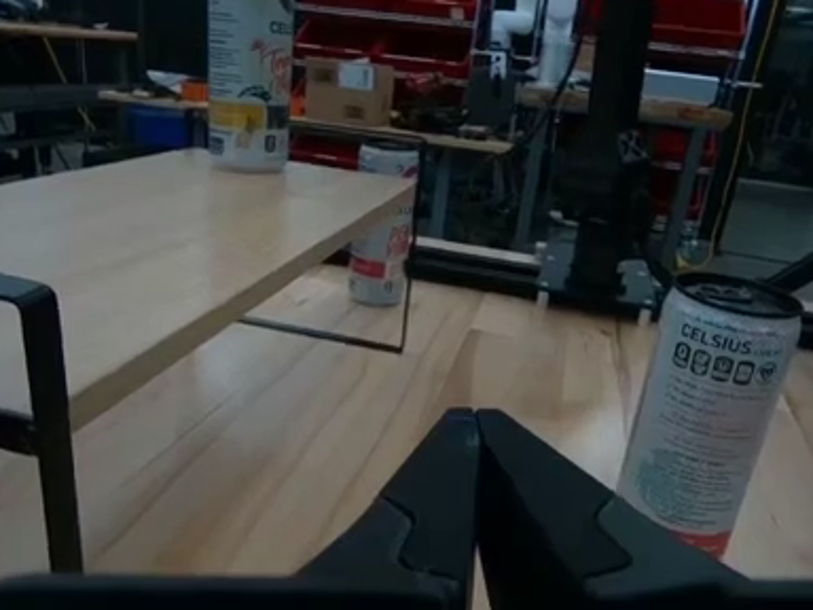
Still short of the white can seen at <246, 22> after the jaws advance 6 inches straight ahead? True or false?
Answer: True
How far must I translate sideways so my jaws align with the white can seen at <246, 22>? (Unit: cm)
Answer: 13 centimeters left
